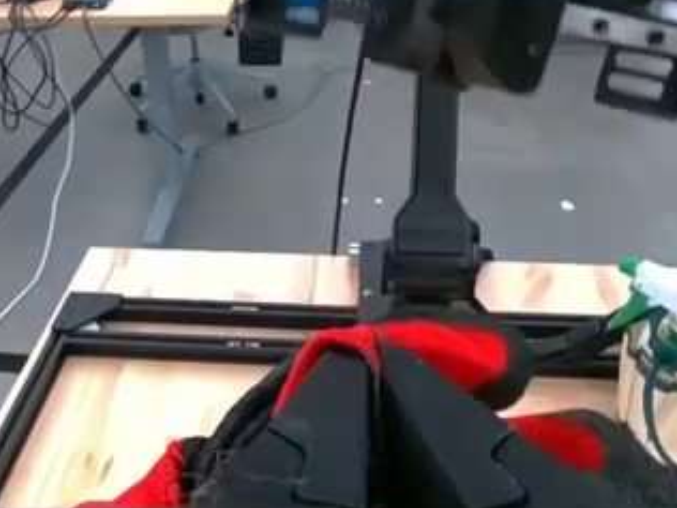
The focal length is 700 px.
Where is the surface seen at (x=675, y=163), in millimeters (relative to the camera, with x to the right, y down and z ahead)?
(1314, -351, 2761)

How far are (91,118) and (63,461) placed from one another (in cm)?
266.9

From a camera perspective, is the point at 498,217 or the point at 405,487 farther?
the point at 498,217

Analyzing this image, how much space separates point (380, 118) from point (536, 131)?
2.192 ft

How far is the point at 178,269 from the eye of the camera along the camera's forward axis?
814 mm

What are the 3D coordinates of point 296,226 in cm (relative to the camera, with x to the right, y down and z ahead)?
(-14.8, -9.6, 239.6)

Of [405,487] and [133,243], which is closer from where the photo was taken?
[405,487]

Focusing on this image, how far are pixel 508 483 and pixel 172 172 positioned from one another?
261.7 centimetres

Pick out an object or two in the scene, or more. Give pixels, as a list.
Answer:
- glove (465,350)

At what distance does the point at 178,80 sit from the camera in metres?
3.075

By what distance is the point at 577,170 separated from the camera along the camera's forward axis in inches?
106.71

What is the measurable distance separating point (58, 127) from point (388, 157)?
4.655ft

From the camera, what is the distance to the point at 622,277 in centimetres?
81.8

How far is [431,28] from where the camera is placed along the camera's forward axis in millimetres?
226

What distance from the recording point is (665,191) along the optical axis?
8.529 feet

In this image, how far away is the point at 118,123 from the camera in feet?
9.758

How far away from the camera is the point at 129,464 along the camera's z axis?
60.2cm

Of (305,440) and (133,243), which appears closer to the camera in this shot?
(305,440)
